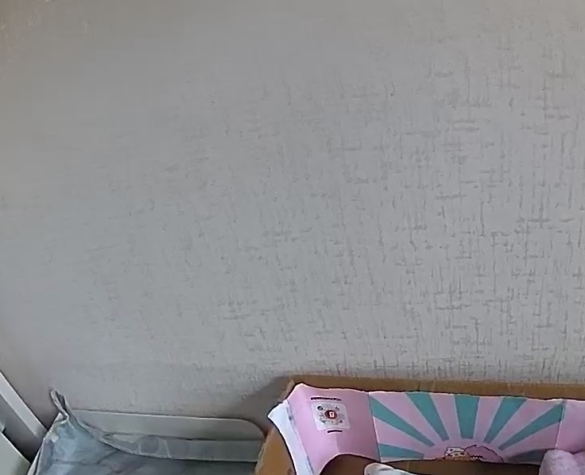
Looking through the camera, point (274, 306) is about 36 cm away.
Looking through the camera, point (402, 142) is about 27 cm away.
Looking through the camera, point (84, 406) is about 51 cm away.
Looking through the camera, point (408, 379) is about 35 cm away.
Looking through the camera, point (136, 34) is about 28 cm away.
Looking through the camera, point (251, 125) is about 29 cm away.
